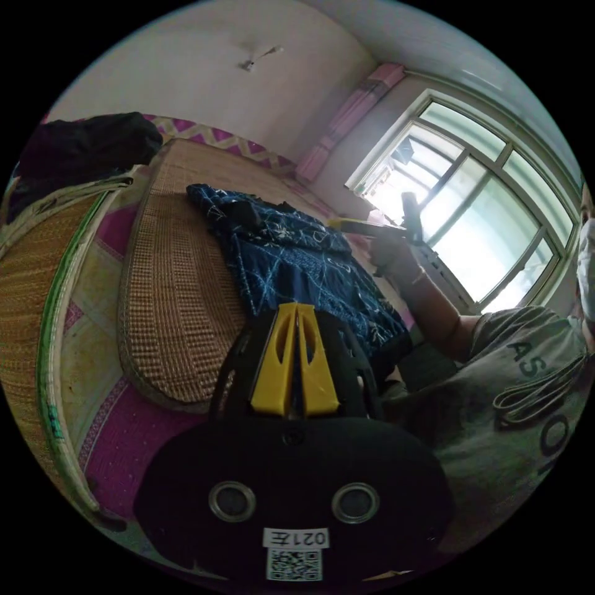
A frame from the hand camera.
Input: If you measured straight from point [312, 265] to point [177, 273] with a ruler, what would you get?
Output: Roughly 370 millimetres.
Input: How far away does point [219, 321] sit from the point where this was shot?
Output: Roughly 258 millimetres.
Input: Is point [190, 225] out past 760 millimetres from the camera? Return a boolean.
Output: False
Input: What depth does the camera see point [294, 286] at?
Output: Roughly 409 millimetres.
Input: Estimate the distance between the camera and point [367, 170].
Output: Roughly 1630 millimetres.
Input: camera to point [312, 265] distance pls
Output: Roughly 525 millimetres.
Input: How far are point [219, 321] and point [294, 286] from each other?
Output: Roughly 200 millimetres.
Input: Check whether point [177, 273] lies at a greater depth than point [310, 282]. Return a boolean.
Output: False
